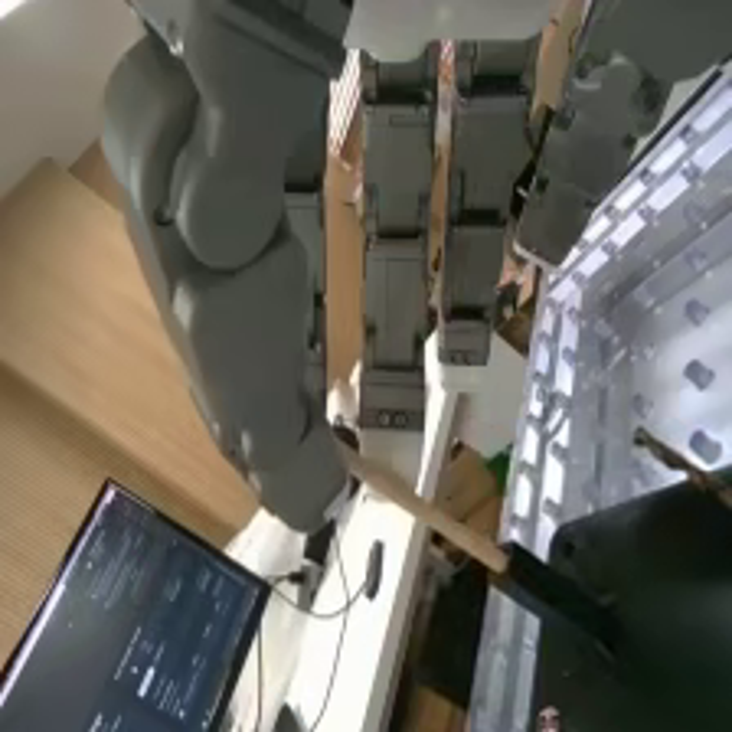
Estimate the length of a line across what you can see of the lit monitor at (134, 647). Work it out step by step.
Actual size ≈ 31.9 cm
Endpoints: (44, 599), (228, 698)
Apparent size = √((228 - 44)² + (698 - 599)²) = 209 px
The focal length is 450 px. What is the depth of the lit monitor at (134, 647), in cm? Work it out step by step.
Depth = focal length · actual size / apparent size = 450 · 31.9 / 209 = 68.7 cm
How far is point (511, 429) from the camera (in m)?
0.695
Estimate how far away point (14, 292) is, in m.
2.282
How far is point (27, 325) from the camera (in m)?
2.266
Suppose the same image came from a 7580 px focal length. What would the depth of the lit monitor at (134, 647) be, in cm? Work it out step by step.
Depth = focal length · actual size / apparent size = 7580 · 31.9 / 209 = 1156.9 cm
